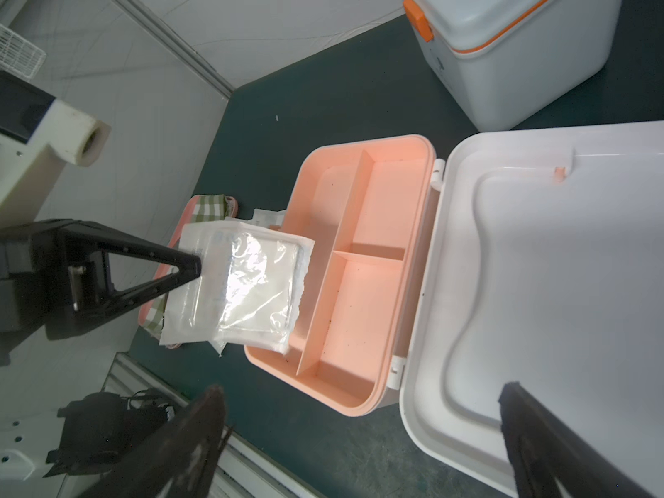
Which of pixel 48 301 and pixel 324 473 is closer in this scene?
pixel 48 301

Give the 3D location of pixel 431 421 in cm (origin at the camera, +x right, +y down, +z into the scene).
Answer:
(6.7, 10.7, 18.2)

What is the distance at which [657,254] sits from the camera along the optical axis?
14.7cm

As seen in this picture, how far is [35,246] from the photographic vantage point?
178mm

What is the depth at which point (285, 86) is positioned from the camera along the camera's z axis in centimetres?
68.2

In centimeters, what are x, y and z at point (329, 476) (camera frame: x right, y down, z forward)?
(-0.1, 24.0, 32.1)

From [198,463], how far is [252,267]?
15.9 centimetres

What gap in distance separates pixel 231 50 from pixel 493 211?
781mm

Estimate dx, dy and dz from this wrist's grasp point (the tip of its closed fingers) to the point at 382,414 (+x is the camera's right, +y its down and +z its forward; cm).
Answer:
(4.7, 12.2, 21.2)

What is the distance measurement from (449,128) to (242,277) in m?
0.325

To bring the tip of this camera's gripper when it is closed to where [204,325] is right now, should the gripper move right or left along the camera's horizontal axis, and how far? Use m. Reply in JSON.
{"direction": "left", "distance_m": 0.112}

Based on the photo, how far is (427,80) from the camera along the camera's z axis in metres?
0.424

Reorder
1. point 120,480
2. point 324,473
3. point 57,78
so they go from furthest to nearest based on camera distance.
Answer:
point 57,78
point 324,473
point 120,480

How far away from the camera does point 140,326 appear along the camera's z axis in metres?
0.689

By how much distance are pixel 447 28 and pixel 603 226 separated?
20.0 centimetres

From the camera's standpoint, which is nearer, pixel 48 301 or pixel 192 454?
pixel 192 454

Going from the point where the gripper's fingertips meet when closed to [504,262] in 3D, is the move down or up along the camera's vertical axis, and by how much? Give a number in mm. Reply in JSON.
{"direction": "up", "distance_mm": 40}

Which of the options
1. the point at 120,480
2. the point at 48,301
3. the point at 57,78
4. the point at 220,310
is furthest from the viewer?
the point at 57,78

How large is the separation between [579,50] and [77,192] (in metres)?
0.879

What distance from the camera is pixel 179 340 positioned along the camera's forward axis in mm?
239

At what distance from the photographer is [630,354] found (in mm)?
143

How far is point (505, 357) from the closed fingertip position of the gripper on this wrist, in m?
0.137

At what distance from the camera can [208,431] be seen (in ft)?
0.314

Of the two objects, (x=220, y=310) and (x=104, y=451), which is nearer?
(x=220, y=310)

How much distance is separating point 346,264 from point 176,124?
2.417 ft

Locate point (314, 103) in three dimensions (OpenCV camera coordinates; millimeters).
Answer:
(-33, -282, 583)

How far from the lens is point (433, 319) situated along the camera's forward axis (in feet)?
0.662
